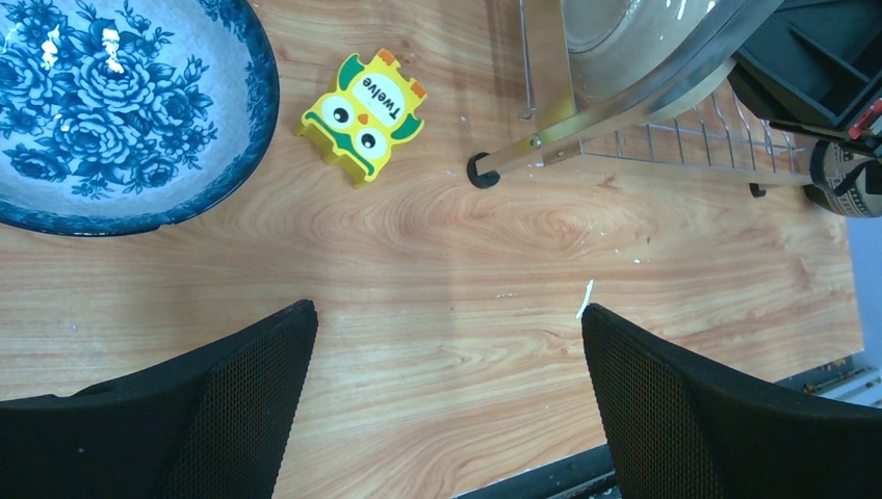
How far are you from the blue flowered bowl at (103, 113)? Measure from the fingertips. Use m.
0.169 meters

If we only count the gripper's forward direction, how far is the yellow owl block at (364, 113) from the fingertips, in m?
0.129 meters

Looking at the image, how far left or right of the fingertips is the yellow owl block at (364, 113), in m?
left 0.047 meters

